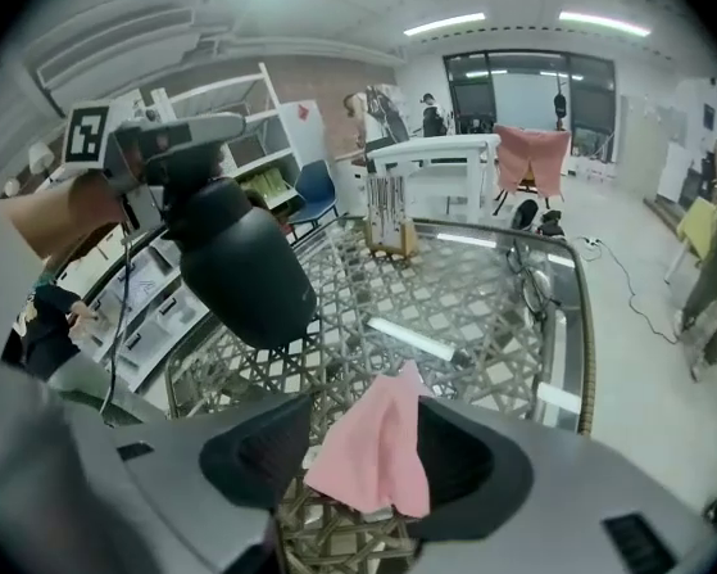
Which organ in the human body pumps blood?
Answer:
The heart
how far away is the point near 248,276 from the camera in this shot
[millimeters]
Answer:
That's 188 millimeters.
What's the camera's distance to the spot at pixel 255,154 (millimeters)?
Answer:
1934 millimeters or so.
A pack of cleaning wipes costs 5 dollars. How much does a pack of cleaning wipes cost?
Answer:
5 dollars
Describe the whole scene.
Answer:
A gripper reaches over a glass-topped table with a woven lattice pattern, in a bright indoor workspace. A second gripper-like device with a square black-and-white marker holds a dark rounded container on the left. Shelves, chairs, a white table and a few people are in the background.
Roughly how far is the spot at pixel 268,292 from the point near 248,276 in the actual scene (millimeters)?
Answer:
I'd say 30 millimeters.
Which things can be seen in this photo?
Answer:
A glass-topped woven table, a dark rounded container, a blue chair, a white table, shelves, storage drawers, some people and pieces of fabric are in view.
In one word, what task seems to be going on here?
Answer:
Wiping
